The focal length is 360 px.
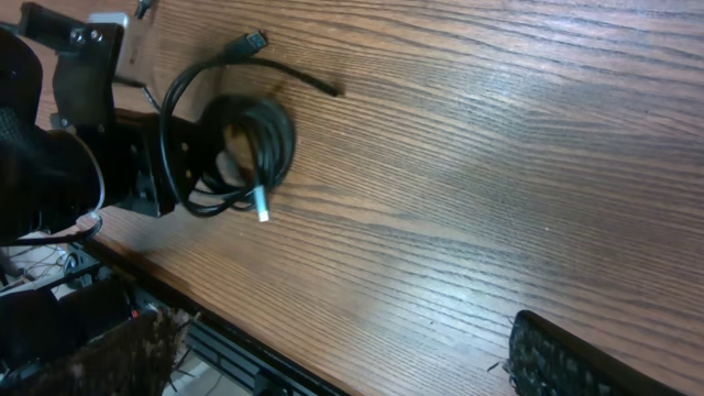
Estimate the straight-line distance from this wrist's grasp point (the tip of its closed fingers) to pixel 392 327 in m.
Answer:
0.228

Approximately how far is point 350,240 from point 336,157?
7.1 centimetres

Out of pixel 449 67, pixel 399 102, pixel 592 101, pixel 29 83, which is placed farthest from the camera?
pixel 399 102

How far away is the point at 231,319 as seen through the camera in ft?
1.362

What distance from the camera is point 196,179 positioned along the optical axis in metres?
0.289

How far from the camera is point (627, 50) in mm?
186

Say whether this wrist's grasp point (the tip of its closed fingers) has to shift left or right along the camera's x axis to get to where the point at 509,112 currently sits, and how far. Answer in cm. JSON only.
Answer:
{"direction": "right", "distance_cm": 10.0}

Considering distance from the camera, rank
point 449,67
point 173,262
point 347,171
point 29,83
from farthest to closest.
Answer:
point 173,262
point 347,171
point 449,67
point 29,83

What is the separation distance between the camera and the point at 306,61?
28.0 centimetres

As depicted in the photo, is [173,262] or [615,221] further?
[173,262]

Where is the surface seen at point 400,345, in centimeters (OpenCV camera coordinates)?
(4.5, 12.9, 30.6)

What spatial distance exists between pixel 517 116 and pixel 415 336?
0.190 metres

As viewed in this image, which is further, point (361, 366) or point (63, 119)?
point (361, 366)

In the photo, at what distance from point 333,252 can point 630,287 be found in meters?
0.210

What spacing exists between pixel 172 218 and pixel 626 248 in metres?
0.428

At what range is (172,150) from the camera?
250 millimetres

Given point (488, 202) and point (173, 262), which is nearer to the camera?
point (488, 202)

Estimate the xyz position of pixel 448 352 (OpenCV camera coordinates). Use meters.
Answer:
(0.080, 0.126, 0.286)

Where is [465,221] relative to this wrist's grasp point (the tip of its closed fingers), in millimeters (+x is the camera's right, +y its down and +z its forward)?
(83, -17, 157)

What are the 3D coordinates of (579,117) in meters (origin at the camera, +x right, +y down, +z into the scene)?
(0.133, -0.045, 0.204)

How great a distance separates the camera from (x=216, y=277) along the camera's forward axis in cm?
40.9

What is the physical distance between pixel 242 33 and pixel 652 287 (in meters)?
0.344

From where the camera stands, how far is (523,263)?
240 millimetres

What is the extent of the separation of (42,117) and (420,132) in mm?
566

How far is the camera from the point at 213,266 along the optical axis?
0.404 meters

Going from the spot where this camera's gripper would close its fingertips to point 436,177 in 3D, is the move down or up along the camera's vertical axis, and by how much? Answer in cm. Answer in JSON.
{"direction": "up", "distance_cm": 4.8}

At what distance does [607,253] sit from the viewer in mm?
214
